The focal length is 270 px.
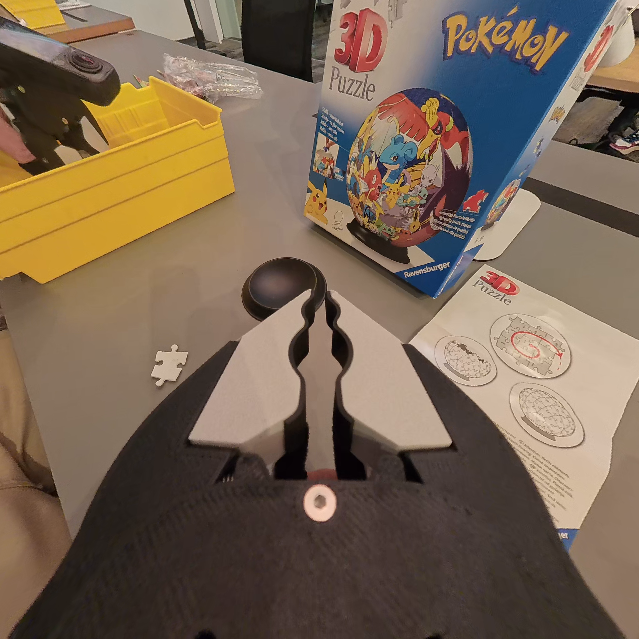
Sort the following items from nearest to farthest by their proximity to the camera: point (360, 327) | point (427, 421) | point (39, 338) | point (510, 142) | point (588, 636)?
point (588, 636)
point (427, 421)
point (360, 327)
point (510, 142)
point (39, 338)

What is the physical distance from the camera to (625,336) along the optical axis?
238 millimetres

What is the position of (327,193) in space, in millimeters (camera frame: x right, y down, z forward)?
(9, -140, 298)

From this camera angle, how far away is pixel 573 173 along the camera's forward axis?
387mm

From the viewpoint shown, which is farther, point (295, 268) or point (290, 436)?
point (295, 268)

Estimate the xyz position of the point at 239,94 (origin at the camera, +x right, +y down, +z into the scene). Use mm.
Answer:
(-189, -532, 634)

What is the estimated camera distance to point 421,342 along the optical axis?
24.4cm

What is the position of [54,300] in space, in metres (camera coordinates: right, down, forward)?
(-0.296, -0.022, 0.299)

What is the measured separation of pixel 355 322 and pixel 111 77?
0.36m

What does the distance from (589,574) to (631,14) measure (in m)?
0.34

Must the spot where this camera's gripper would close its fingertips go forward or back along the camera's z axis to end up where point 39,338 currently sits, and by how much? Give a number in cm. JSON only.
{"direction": "forward", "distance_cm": 11.7}

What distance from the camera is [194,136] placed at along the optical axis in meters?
0.32

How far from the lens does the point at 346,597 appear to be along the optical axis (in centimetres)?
3.9

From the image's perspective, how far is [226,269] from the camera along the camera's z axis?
0.31 metres

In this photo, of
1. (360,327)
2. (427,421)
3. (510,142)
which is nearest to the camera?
(427,421)

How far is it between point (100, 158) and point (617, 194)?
2.032ft

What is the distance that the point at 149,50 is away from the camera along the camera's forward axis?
96.4cm

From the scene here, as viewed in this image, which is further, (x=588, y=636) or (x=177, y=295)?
(x=177, y=295)

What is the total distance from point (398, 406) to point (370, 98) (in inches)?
10.34

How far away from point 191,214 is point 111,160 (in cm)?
10.9

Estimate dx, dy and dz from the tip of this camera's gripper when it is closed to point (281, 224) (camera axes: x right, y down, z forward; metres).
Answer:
(-0.051, -0.111, 0.203)

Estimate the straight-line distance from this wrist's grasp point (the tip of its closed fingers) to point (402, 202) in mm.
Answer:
148

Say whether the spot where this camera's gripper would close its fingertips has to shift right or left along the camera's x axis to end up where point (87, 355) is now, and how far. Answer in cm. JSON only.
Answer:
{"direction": "left", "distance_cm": 22.2}

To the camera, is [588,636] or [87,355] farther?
[87,355]

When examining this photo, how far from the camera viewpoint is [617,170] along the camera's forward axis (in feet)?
1.26

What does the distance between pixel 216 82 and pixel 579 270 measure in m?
0.81

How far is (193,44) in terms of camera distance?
3799 millimetres
